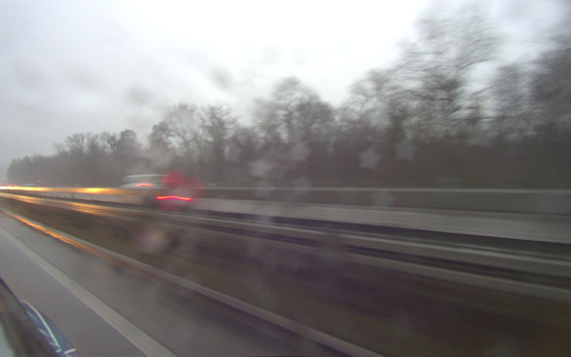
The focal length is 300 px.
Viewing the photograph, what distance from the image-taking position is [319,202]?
3.87 m

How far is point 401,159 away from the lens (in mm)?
29317

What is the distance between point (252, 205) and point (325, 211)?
1.30 m

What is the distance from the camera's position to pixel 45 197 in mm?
14849

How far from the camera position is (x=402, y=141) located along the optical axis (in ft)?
93.9

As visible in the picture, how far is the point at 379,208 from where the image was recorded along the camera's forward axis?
331 cm

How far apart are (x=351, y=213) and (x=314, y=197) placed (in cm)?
55

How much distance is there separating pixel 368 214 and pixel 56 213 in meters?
15.8

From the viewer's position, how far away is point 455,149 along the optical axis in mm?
29213

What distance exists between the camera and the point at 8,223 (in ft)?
38.5

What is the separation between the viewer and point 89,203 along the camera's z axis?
1077cm

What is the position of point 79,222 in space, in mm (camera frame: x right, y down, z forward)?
(-7486, 1609, 11045)

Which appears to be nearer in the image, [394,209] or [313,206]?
[394,209]

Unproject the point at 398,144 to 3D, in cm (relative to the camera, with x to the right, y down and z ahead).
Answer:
(1158, -317, 2925)

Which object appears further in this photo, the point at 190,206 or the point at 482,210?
the point at 190,206

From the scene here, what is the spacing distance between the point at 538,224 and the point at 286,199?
272 cm

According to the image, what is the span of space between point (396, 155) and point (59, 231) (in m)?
27.6

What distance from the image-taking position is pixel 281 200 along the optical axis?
4.38m

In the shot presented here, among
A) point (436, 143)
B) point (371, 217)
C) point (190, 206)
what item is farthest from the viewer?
point (436, 143)

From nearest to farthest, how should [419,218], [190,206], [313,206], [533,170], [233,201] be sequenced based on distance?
[533,170], [419,218], [313,206], [233,201], [190,206]

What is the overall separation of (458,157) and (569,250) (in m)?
30.3

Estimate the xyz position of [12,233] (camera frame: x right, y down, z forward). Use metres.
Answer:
(-8.30, 1.70, 9.16)

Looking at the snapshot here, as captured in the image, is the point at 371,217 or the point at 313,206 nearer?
the point at 371,217
